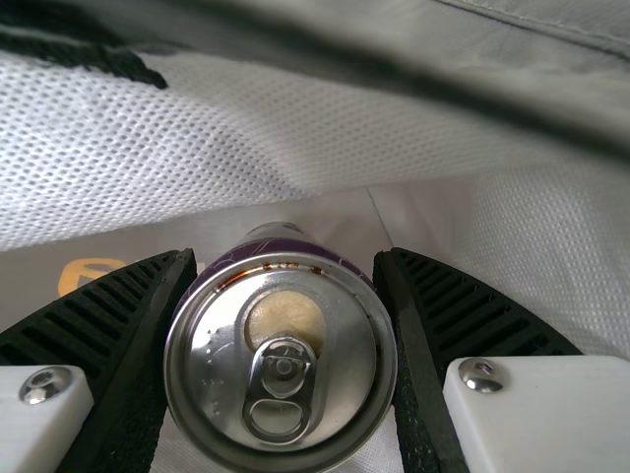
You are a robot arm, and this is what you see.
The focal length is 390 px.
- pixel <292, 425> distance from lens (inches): 3.5
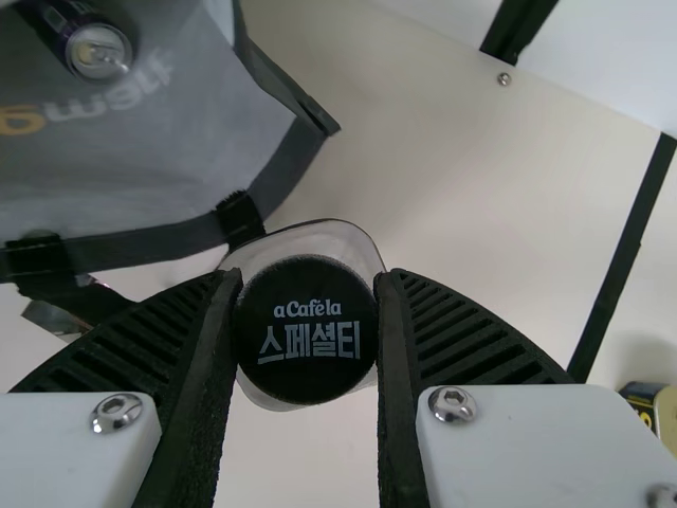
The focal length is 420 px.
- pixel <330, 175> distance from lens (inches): 15.5
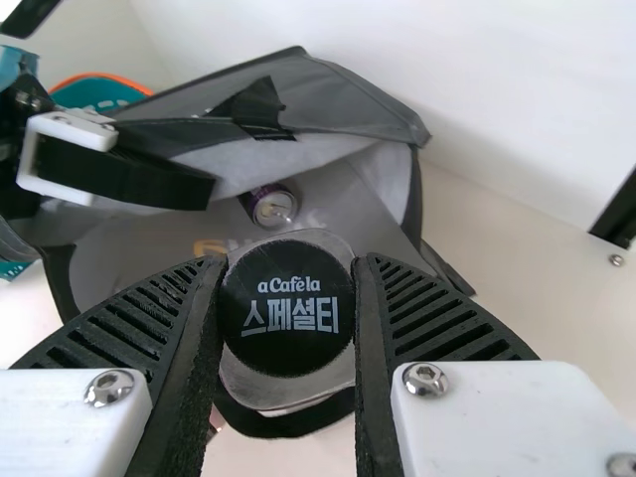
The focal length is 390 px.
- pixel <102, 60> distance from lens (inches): 29.8
